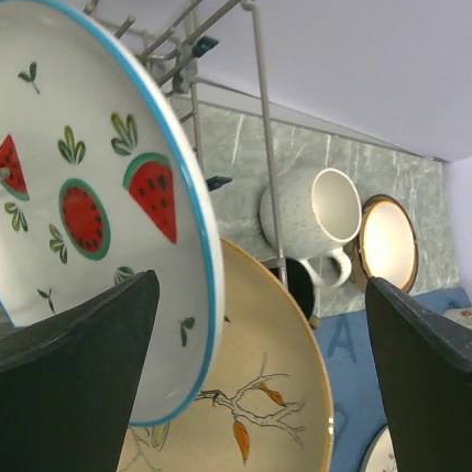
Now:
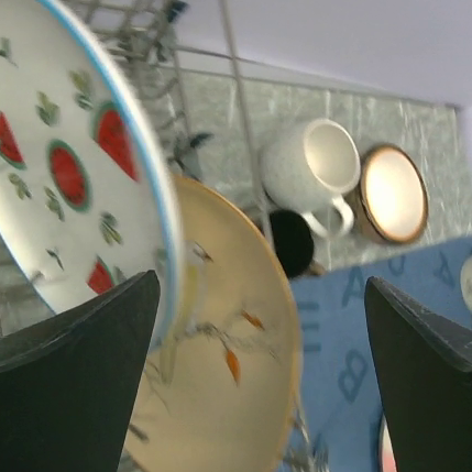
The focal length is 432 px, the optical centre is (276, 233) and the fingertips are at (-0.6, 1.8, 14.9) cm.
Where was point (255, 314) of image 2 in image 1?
[276, 387]
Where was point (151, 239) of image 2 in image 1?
[181, 307]
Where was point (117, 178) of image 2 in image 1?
[146, 232]
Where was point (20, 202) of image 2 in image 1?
[14, 235]
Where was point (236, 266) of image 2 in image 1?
[256, 330]
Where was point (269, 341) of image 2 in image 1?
[289, 419]
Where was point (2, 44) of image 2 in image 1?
[29, 69]
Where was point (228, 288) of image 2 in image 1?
[244, 354]
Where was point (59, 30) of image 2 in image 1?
[108, 67]
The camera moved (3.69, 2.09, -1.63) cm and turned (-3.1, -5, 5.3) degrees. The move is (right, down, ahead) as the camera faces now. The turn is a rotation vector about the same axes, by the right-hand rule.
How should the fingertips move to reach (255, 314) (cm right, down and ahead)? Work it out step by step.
Same point in image 1: (276, 387)
Lens distortion: small
Without the rotation = (276, 387) rotated by (3.1, 5, -5.3) degrees = (326, 359)
Shift in x = 326 - 255 = 71 px
Pixels from centre = 326 - 276 = 50 px
Depth = (focal length × move right - pixels from centre × move ahead) / shift = (432 × 3.69 - 50 × (-1.63)) / 71 = (1594.08 - (-81.5)) / 71 = 1675.58 / 71 = 23.6 cm
Right of the camera = (x - centre x) × depth / focal length = (255 - 276) × 23.6 / 432 = -1.1 cm
Down from the camera = (y - centre y) × depth / focal length = (314 - 233) × 23.6 / 432 = 4.4 cm
From the fingertips = (right, down, depth) - fingertips = (-1.1, 4.4, 23.6) - (-0.6, 1.8, 14.9) = (-0.5, 2.6, 8.7) cm
Would closing now pinch that exact spot? no
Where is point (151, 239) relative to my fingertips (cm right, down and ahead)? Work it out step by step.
Same point in image 1: (181, 307)
Lens distortion: small
Without the rotation = (181, 307) rotated by (3.1, 5, -5.3) degrees = (226, 289)
Shift in x = 226 - 151 = 75 px
Pixels from centre = 226 - 276 = -50 px
Depth = (focal length × move right - pixels from centre × move ahead) / shift = (432 × 3.69 - (-50) × (-1.63)) / 75 = (1594.08 - 81.5) / 75 = 1512.58 / 75 = 20.2 cm
Right of the camera = (x - centre x) × depth / focal length = (151 - 276) × 20.2 / 432 = -5.8 cm
Down from the camera = (y - centre y) × depth / focal length = (239 - 233) × 20.2 / 432 = 0.3 cm
From the fingertips = (right, down, depth) - fingertips = (-5.8, 0.3, 20.2) - (-0.6, 1.8, 14.9) = (-5.2, -1.5, 5.3) cm
Would closing now pinch that exact spot? no
